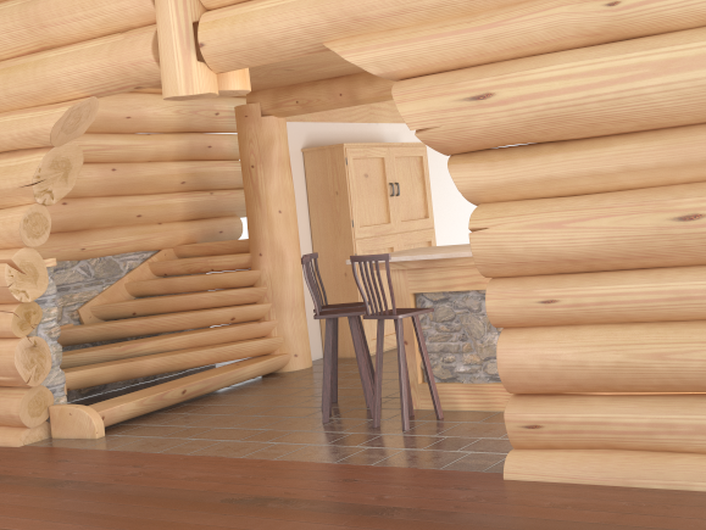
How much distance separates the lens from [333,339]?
8.92 metres

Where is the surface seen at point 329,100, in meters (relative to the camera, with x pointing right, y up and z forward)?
(-0.24, 1.70, 11.09)

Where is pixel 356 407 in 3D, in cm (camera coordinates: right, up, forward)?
(3, -120, 921)

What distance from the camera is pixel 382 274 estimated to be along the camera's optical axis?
12573mm

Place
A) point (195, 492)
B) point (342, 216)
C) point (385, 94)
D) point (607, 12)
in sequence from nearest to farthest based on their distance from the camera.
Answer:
point (607, 12)
point (195, 492)
point (385, 94)
point (342, 216)

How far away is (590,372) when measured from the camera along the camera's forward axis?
241 inches

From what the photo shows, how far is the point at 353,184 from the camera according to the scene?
12099mm

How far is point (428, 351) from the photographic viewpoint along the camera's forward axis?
8.78m

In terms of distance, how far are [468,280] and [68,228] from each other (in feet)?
15.4

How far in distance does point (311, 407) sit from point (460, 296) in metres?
1.76

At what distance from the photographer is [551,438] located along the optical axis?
6.34m

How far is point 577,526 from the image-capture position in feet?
17.7

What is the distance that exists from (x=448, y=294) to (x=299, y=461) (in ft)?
6.40

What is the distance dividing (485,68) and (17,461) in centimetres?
479

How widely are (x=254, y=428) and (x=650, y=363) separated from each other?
384cm

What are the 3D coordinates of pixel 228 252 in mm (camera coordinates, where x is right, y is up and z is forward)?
(-1387, 140, 12139)

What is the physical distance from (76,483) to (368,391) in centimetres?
236

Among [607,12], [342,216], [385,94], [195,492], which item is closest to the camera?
[607,12]

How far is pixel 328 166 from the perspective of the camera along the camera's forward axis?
1216 cm

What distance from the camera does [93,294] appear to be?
11451 millimetres

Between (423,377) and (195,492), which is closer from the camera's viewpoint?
(195,492)

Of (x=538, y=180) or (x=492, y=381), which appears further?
(x=492, y=381)

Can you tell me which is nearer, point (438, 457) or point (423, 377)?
point (438, 457)
